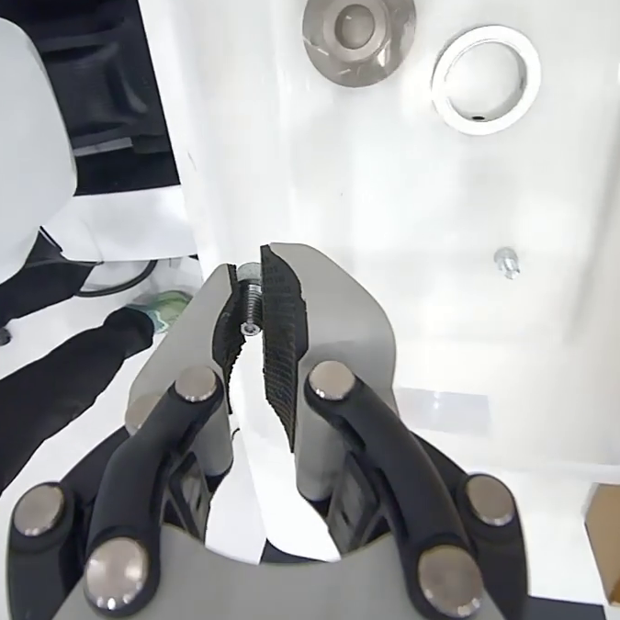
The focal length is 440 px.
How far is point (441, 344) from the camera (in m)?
0.299
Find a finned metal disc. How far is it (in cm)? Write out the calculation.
Pixel: (360, 35)
Edges: (302, 24), (414, 24)
Size in the image = 414 - 302 = 112 px
True size ≈ 5.5 cm
Depth = focal length × true size / size in the image = 440 × 5.5 / 112 = 21.6 cm
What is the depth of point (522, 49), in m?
0.198
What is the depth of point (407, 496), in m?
0.067
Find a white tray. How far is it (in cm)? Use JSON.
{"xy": [596, 173], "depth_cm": 22.1}
